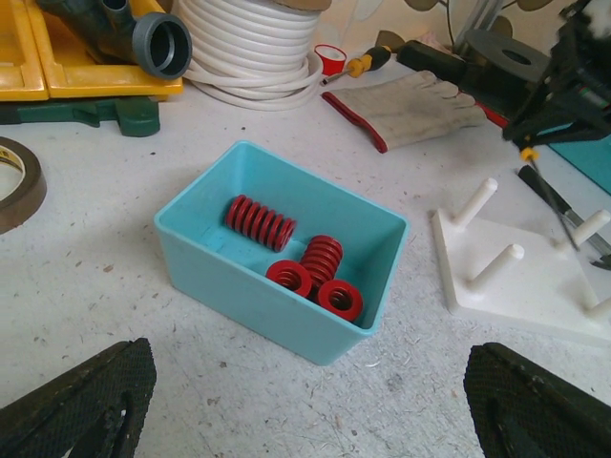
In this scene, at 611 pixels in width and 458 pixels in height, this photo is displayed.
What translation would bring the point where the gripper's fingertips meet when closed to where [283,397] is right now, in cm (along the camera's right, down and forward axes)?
(-1.9, 7.2, 14.4)

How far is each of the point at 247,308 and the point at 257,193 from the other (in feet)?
0.349

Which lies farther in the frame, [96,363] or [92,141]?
[92,141]

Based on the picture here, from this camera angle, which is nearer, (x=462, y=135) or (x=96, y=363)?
(x=96, y=363)

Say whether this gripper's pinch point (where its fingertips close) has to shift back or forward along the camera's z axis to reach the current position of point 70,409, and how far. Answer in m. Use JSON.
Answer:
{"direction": "back", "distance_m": 0.032}

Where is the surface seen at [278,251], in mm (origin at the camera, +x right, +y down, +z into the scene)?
(-27, 14, 301)

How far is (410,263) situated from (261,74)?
271 mm

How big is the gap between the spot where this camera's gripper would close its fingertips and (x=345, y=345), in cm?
13.0

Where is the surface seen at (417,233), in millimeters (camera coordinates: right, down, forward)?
(108, 0, 378)

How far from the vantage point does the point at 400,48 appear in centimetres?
67.0

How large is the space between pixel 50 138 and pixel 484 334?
42.0 centimetres

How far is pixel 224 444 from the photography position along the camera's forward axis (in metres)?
0.213

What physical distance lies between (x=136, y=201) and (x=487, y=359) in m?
0.299

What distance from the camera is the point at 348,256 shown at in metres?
0.313

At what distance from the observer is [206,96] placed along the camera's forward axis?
0.437 meters

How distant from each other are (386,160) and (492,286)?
199 mm

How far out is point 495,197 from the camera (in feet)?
1.514

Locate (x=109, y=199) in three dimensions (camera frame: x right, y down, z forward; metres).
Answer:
(-0.167, -0.028, 0.305)

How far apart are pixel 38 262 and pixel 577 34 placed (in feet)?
1.448

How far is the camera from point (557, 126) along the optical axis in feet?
1.095

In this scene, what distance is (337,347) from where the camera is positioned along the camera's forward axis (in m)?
0.226

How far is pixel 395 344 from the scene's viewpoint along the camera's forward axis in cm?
28.6

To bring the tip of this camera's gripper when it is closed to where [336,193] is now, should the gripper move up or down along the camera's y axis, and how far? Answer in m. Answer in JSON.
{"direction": "up", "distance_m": 0.064}

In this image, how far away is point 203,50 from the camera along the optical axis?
408mm

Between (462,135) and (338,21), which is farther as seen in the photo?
(338,21)

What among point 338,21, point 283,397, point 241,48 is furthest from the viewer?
point 338,21

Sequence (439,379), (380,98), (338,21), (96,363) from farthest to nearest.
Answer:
(338,21) > (380,98) > (439,379) > (96,363)
